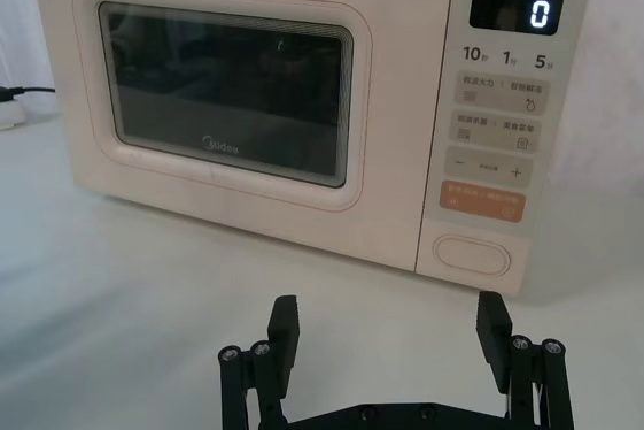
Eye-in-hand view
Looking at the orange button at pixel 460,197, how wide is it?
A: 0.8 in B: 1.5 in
A: 0.8 in
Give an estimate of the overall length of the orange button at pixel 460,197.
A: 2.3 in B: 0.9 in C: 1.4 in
A: 2.3 in
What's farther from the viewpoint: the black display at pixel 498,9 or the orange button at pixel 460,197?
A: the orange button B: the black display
A: the orange button
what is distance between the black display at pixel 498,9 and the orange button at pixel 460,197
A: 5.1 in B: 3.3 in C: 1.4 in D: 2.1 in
A: 5.1 in
